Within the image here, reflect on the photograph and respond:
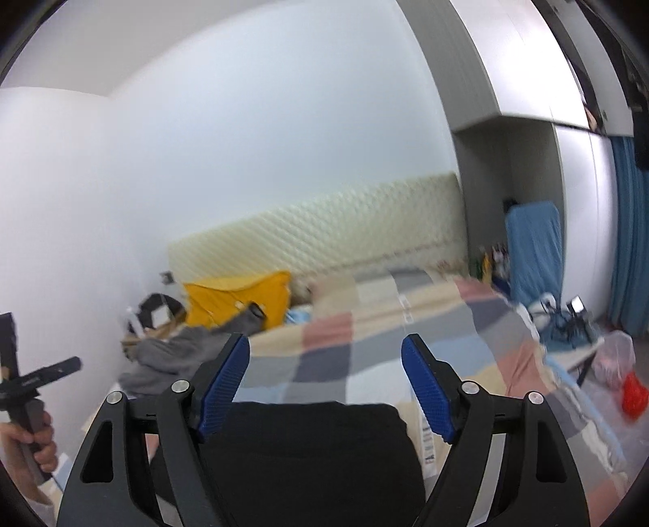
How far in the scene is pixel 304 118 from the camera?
1.113 meters

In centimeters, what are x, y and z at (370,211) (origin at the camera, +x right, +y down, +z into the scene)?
(22.7, -27.9, 115.0)

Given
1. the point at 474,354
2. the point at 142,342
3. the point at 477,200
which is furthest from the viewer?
the point at 477,200

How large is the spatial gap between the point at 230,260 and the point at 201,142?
727 mm

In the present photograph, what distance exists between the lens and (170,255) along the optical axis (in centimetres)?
131.2

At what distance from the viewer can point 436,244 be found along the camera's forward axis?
3.792 ft

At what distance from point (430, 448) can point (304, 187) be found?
3.912 ft

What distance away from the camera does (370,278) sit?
1.118 m

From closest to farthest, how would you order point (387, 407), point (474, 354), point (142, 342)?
1. point (387, 407)
2. point (474, 354)
3. point (142, 342)

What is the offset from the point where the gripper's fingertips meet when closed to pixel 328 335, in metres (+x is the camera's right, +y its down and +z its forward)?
(0.020, 0.195, 0.726)

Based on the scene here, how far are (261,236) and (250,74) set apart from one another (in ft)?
3.147

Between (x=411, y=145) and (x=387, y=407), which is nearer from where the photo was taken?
(x=387, y=407)

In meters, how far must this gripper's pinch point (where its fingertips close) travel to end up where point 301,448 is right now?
0.336

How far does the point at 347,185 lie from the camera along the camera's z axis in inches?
47.06

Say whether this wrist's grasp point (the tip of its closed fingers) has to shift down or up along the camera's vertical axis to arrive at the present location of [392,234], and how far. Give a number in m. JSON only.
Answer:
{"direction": "up", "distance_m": 0.206}

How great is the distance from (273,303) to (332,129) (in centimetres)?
91.0

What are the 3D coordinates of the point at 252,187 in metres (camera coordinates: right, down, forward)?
(-0.371, -0.438, 1.237)

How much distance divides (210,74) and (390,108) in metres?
1.079

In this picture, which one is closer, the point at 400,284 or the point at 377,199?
the point at 400,284

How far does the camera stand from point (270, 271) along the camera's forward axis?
126.5 cm

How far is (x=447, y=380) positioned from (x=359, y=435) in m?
0.381

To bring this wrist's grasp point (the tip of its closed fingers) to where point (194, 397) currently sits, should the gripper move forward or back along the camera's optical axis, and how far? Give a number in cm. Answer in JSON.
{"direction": "back", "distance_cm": 5.6}

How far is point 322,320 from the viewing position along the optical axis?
3.019 feet

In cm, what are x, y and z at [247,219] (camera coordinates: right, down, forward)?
(-38.6, -26.0, 122.3)

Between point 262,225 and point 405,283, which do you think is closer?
point 405,283

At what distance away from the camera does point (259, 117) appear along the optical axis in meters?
1.123

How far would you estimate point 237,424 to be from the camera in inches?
15.77
